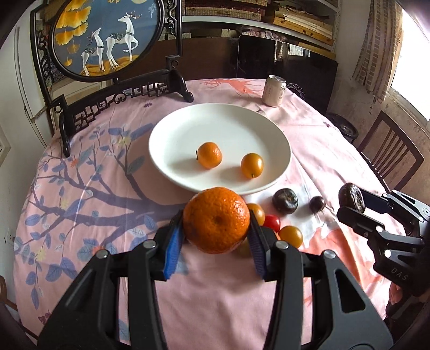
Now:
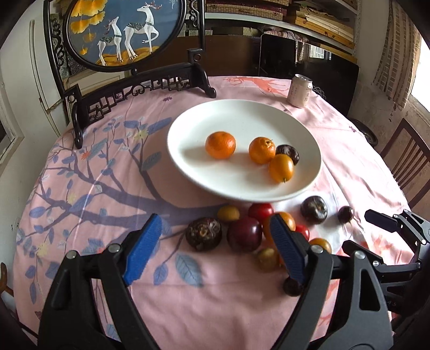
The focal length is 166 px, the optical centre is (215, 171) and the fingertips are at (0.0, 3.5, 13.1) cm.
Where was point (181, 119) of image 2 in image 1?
[160, 125]
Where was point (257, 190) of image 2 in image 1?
[229, 185]
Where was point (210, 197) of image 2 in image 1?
[188, 194]
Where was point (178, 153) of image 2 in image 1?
[159, 156]
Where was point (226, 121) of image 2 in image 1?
[203, 124]
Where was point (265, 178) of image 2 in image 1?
[237, 174]
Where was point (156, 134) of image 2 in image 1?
[138, 140]
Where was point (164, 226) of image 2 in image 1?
[150, 222]
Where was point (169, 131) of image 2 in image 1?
[150, 136]
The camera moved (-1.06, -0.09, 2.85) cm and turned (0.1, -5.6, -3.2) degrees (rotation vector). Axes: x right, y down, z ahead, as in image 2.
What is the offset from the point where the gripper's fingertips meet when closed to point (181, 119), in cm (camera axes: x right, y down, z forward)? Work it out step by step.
Match in image 1: (160, 125)
Lens distortion: small
With the camera's turn undone = (160, 125) rotated by (-0.1, 5.6, 3.2) degrees = (180, 124)
Shift in y = 124 − 119 = 5 px, too small to triangulate
Depth by eye ≈ 28.4 cm
Right of the camera ≈ -6.1 cm
Down from the camera ≈ -9.2 cm
Offset = (right, down, depth) − fingertips = (-6.1, -9.2, 28.4) − (0.0, 3.5, 13.1) = (-6.1, -12.7, 15.3) cm
Would the fingertips close on that exact spot? no
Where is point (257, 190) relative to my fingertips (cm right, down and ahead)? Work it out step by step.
Match in image 1: (229, 185)
Lens distortion: too large to triangulate
Depth by eye ≈ 21.7 cm
Right of the camera ≈ 5.7 cm
Down from the camera ≈ 2.6 cm
Offset = (right, down, depth) − fingertips = (5.7, 2.6, 21.7) − (0.0, 3.5, 13.1) = (5.7, -0.9, 8.6) cm
Would the fingertips close on that exact spot? no
